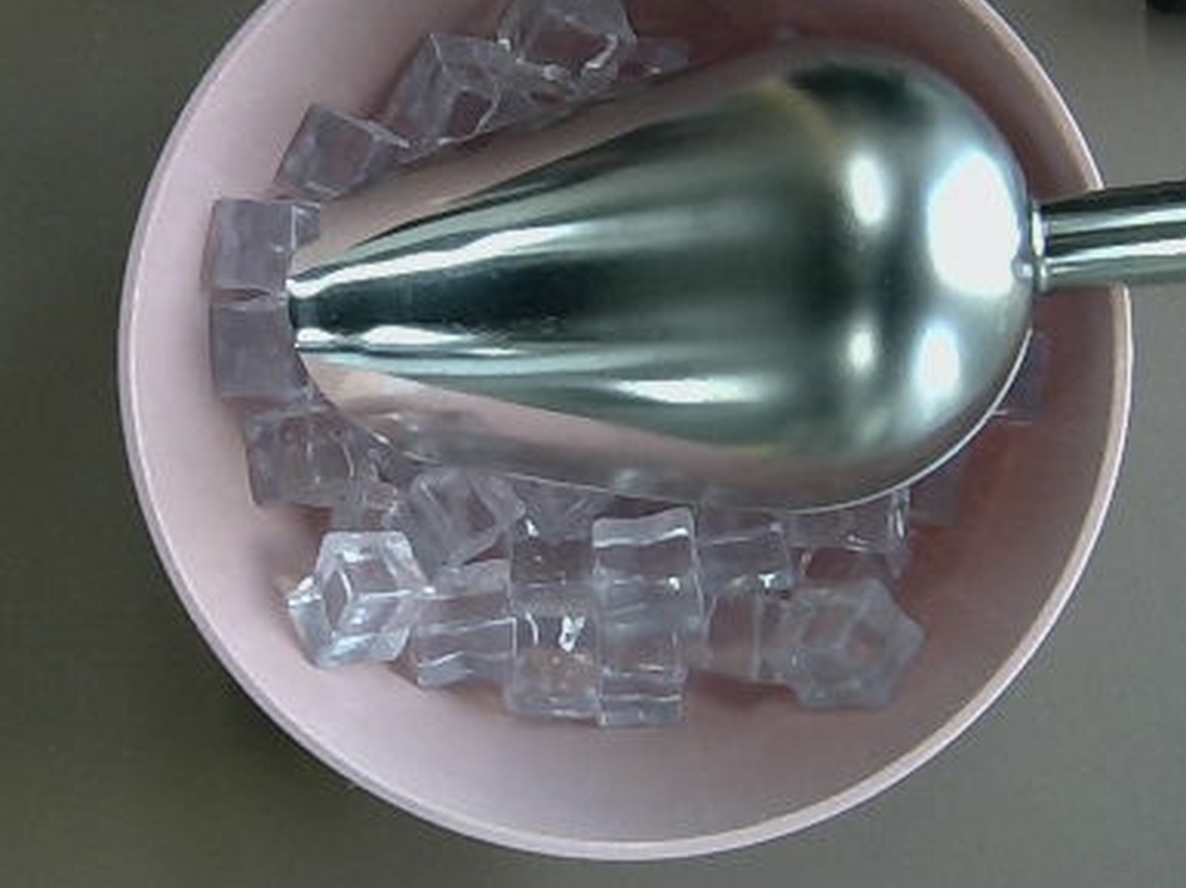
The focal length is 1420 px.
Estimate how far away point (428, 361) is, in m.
0.288
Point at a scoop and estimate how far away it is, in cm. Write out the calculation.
Location: (757, 302)
Edge pixels: (833, 50), (962, 444)
Size in the image = √((962 − 833)² + (444 − 50)²) = 415 px
Actual size ≈ 8.0 cm
Depth = focal length × actual size ÷ size in the image = 1420 × 8.0 ÷ 415 = 27.4 cm
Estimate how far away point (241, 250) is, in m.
0.307
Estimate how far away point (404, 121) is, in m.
0.330
